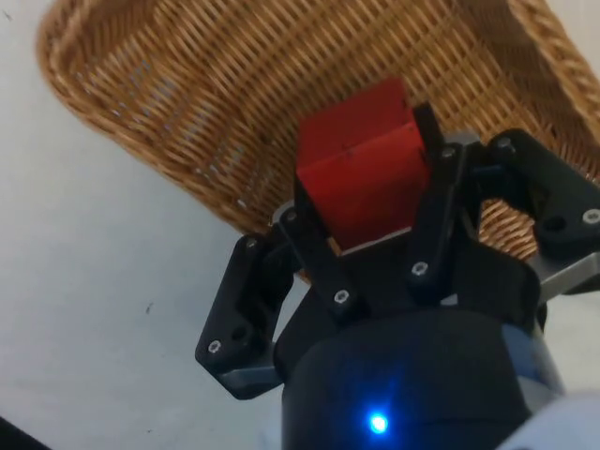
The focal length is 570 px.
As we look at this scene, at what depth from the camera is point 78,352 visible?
510 millimetres

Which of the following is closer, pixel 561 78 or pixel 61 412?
pixel 561 78

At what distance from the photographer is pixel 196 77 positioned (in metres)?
0.310

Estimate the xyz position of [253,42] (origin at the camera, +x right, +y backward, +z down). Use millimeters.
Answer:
(-25, -297, -100)

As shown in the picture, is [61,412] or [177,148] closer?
[177,148]

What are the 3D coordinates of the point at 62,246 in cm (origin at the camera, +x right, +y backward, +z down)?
(-17.4, -41.8, 0.8)

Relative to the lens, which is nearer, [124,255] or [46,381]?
[124,255]

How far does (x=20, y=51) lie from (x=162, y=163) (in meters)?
0.106

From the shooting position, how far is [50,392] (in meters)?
0.557

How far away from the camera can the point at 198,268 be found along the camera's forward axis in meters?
0.436

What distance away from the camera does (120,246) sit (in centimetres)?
41.9

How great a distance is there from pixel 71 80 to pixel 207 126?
7.4cm

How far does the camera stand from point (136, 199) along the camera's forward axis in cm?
38.7

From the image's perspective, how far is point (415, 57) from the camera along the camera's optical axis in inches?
12.09

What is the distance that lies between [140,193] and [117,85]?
0.366ft

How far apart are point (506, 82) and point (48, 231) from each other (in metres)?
0.317

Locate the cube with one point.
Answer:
(364, 172)

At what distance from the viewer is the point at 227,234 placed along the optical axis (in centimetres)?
41.1
